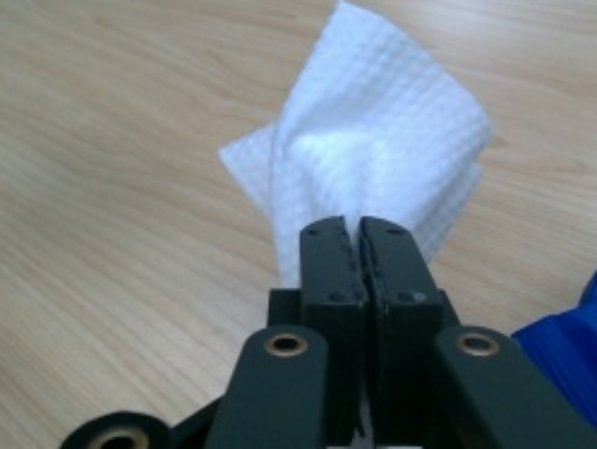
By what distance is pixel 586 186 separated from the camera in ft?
0.680

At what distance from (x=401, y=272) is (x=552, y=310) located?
0.113m

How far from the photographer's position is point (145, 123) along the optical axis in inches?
11.15

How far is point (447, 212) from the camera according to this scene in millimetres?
137

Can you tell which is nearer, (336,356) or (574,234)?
(336,356)

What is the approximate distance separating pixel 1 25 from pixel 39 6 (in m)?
0.034

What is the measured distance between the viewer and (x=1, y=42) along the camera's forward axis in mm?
383

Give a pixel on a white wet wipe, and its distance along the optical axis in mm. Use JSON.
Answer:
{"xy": [365, 152], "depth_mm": 134}

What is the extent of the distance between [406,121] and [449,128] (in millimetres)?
12

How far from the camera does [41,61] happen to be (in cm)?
35.3

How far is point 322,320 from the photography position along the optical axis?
7.8cm

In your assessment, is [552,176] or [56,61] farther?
[56,61]

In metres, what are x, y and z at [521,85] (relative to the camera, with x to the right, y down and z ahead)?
(0.112, -0.070, 0.259)

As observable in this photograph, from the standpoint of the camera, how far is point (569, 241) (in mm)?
190

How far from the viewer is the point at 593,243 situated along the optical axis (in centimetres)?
18.8

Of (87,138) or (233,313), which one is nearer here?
(233,313)

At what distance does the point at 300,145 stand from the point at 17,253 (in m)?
0.160

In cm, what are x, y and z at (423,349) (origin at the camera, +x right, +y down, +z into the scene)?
(1.8, 1.8, 7.6)
